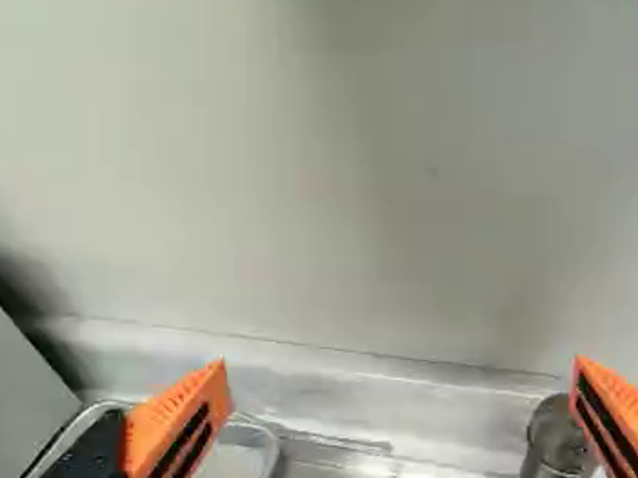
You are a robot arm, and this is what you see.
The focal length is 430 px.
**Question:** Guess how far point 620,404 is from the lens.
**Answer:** 12.5 centimetres

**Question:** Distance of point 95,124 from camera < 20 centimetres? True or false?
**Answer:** False

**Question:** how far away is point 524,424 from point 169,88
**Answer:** 40.9 centimetres

